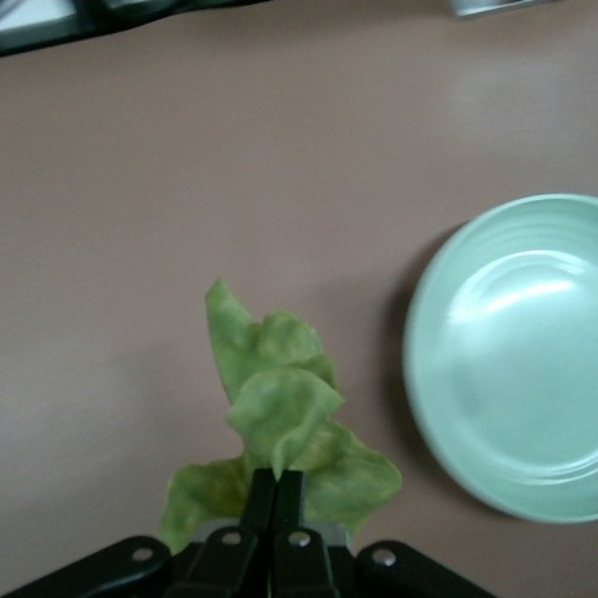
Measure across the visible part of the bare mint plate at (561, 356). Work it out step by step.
Actual span: about 19.5 cm
Opposite edges: (561, 195), (561, 522)
Span in pixels = 522 - 195 = 327 px
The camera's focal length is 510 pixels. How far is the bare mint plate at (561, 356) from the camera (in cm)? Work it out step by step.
Distance from the camera = focal length * actual span / span in pixels = 510 * 19.5 / 327 = 30.4 cm
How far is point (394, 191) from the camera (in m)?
0.327
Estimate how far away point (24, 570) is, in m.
0.292
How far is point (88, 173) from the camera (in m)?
0.310
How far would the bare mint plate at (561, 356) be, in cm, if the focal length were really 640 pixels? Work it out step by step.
Distance from the camera = focal length * actual span / span in pixels = 640 * 19.5 / 327 = 38.2 cm
